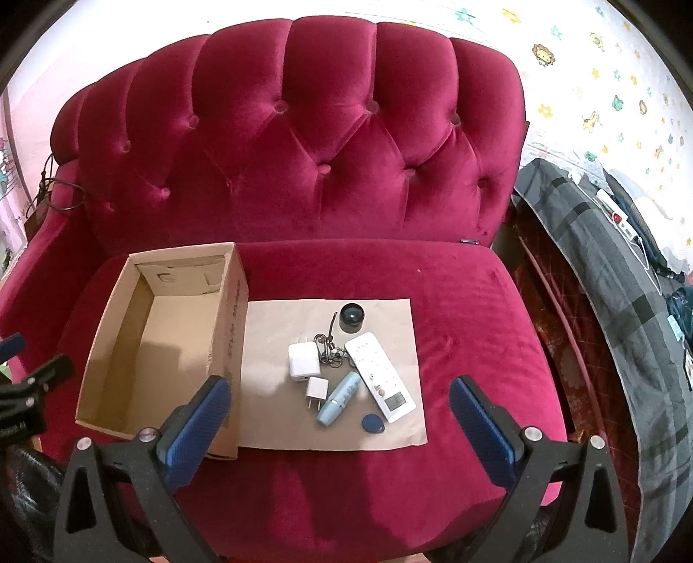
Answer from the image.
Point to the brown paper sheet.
x=390, y=312
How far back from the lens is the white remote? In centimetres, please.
The depth is 36.8 cm.
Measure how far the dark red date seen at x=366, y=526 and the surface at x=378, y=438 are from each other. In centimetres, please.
I can't find the dark red date in this picture.
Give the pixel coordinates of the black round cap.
x=352, y=316
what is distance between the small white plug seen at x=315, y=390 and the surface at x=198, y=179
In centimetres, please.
roughly 46.4 cm
